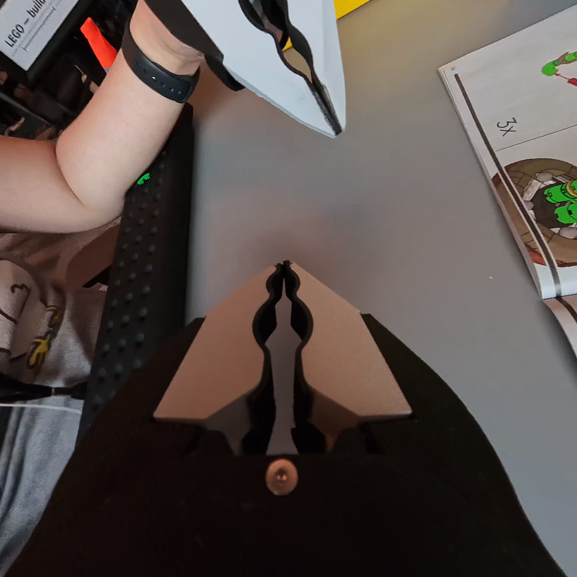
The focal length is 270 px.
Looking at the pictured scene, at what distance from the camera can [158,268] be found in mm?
243

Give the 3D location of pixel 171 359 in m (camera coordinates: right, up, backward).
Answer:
(-0.034, -0.021, -0.079)

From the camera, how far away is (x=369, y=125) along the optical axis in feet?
0.740

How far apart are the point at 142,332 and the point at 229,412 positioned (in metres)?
0.190

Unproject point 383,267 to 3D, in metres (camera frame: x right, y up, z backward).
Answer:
(0.063, 0.013, -0.179)

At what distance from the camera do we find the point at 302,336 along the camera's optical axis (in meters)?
0.107

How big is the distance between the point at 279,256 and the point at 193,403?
6.37 inches

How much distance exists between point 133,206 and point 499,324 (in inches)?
13.41

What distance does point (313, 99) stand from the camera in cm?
13.0

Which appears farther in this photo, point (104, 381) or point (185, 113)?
point (185, 113)

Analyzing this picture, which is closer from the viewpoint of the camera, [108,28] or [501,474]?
[501,474]

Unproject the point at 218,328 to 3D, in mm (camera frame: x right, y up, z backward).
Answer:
(-23, -14, -91)

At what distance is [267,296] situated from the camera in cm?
10.6

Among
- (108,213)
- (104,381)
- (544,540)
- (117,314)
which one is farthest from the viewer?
(108,213)

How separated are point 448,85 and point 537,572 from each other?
0.881 ft

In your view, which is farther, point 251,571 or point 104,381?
point 104,381

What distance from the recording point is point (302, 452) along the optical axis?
16.1cm

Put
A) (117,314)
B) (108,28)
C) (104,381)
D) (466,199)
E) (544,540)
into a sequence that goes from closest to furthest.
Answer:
1. (544,540)
2. (466,199)
3. (104,381)
4. (117,314)
5. (108,28)

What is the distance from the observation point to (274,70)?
0.421ft

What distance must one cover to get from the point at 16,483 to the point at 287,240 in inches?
10.61

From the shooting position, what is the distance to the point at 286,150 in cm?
25.8

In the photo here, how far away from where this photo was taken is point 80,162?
27.0 cm

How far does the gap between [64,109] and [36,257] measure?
1.946 meters
